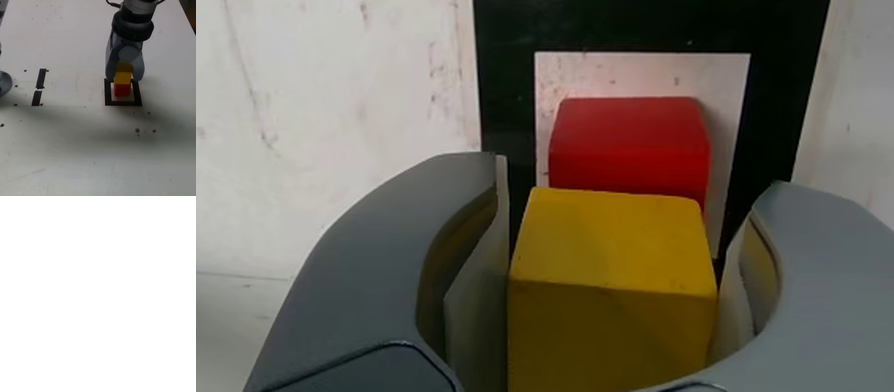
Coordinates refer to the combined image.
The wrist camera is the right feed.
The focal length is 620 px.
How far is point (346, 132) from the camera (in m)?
0.208
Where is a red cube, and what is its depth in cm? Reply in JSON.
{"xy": [629, 147], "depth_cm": 15.4}
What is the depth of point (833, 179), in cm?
18.8
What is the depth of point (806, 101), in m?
0.177
